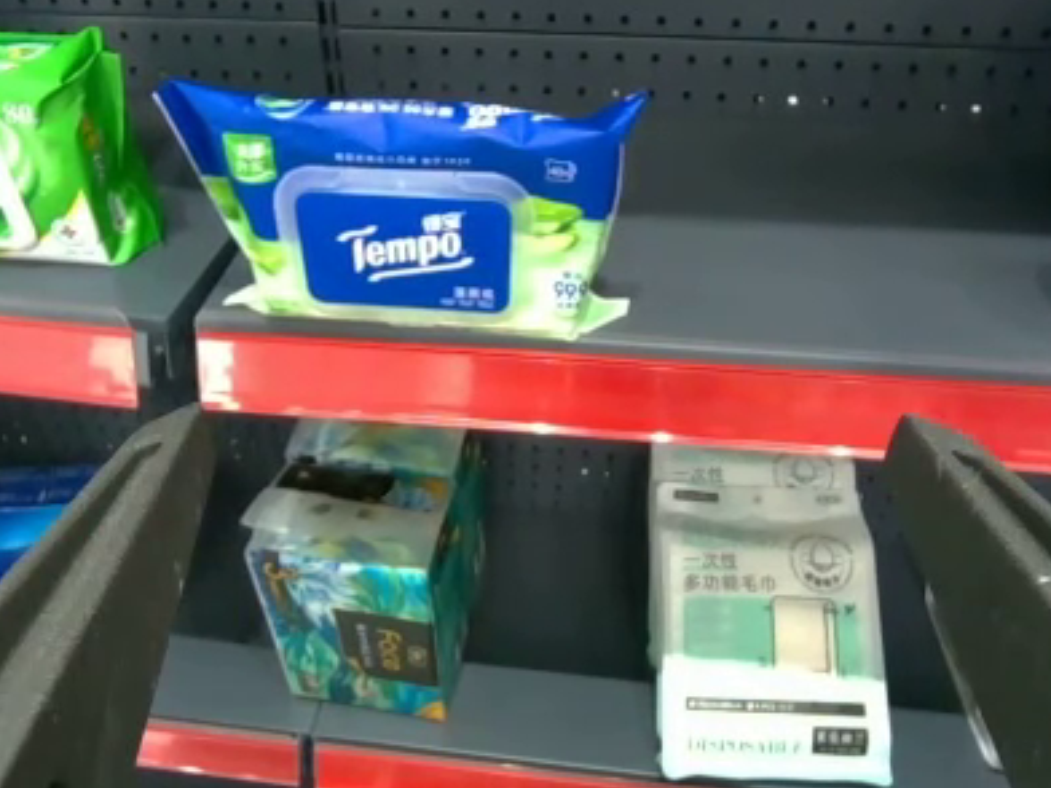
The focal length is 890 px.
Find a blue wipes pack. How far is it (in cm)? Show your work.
Pixel: (416, 210)
Endpoints: (215, 204), (611, 216)
Apparent span = sqrt((611 - 215)^2 + (216 - 204)^2) = 396 px
Real span: about 18.0 cm
Distance from the camera = focal length * real span / apparent span = 890 * 18.0 / 396 = 40.5 cm
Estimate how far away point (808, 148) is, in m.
0.588
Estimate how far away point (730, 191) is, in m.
0.542
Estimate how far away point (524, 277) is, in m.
0.401
